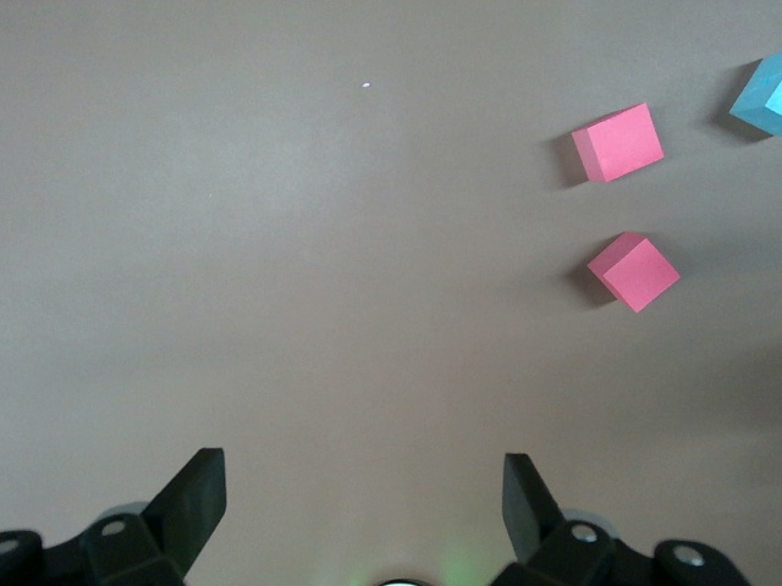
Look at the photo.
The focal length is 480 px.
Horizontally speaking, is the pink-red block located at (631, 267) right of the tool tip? yes
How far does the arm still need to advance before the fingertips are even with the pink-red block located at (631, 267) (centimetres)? 35.2 centimeters
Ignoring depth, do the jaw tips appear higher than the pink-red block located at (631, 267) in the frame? no
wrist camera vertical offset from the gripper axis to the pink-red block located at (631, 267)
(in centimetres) 6.4 centimeters up
